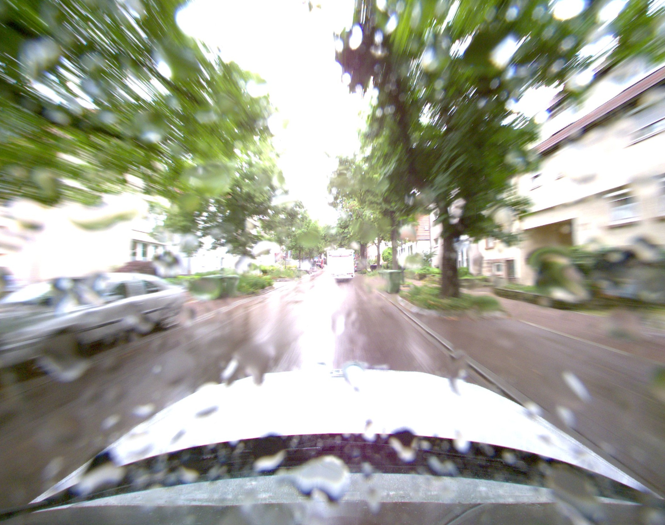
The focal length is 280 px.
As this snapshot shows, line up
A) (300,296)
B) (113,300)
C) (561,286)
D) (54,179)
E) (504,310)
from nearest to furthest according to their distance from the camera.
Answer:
(113,300)
(54,179)
(504,310)
(561,286)
(300,296)

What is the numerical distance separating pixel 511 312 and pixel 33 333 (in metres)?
9.73

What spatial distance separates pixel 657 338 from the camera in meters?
4.93

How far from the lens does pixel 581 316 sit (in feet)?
22.6

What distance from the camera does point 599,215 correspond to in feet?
36.2

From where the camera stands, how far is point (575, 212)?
1216cm

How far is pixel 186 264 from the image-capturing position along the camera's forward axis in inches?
977

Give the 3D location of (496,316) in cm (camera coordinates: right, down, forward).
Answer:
(420, 136, 711)

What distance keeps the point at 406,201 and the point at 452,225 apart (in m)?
2.12

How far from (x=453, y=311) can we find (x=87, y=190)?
993cm

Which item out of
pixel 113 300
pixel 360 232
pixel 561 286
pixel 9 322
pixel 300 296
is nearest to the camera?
pixel 9 322

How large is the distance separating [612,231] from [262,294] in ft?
49.8

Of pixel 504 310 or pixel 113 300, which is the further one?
pixel 504 310

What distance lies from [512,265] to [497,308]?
1142 cm

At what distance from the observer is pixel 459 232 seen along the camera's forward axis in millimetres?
8289

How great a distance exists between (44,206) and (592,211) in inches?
715

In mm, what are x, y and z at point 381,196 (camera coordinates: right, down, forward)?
(1916, -2508, 10819)

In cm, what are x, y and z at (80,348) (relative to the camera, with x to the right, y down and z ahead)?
(-417, 140, 470)

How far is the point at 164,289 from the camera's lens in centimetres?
705

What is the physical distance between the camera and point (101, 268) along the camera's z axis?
15248 millimetres

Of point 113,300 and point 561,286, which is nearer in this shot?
point 113,300

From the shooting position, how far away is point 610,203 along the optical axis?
35.0 ft

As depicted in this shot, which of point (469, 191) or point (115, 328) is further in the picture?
point (469, 191)
